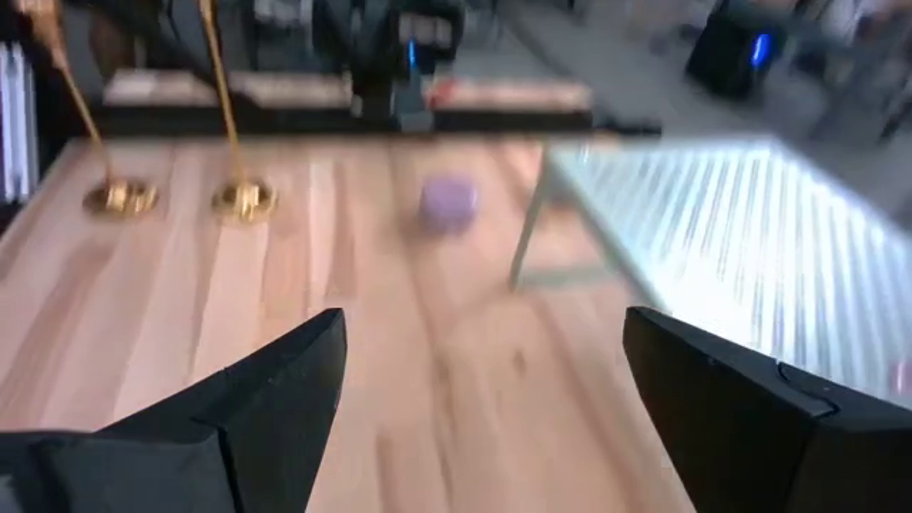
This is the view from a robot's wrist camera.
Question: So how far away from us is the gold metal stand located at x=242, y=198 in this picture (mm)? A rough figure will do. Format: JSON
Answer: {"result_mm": 489}

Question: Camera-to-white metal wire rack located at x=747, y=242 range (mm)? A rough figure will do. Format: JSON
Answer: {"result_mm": 302}

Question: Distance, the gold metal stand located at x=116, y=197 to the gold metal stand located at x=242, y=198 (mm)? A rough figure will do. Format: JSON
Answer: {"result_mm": 123}

